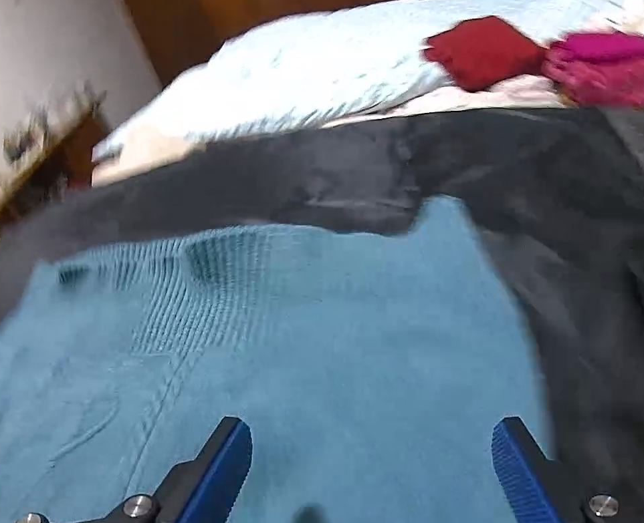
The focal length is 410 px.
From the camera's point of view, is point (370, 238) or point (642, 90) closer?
point (370, 238)

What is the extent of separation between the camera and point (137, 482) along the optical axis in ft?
0.560

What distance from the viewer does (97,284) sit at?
323mm

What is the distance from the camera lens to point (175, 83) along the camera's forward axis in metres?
1.306

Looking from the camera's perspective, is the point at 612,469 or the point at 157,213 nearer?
the point at 612,469

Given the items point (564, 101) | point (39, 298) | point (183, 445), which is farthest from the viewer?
point (564, 101)

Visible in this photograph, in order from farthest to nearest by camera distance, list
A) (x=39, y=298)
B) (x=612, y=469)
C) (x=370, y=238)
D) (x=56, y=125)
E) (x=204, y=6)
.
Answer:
(x=204, y=6), (x=56, y=125), (x=39, y=298), (x=370, y=238), (x=612, y=469)

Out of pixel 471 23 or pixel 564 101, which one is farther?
pixel 471 23

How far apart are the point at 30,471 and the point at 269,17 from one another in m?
3.363

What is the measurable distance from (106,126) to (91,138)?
322 mm

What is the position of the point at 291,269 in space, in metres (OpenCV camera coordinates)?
(-0.018, 0.005, 0.249)

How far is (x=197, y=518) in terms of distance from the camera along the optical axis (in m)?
0.073

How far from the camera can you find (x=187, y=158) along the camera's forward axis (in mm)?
487

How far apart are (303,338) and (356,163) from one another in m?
0.192

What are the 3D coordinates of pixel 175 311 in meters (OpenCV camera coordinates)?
(-0.100, 0.032, 0.268)

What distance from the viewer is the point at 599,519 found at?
2.21 inches

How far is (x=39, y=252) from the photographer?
0.479 m

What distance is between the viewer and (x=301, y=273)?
0.802ft

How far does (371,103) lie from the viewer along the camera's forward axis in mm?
874

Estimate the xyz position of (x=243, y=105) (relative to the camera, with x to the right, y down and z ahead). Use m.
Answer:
(-0.213, -0.412, 1.023)

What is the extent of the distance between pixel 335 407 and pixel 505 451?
86 millimetres

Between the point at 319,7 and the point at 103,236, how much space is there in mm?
3045

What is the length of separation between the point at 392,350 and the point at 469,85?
2.735 ft
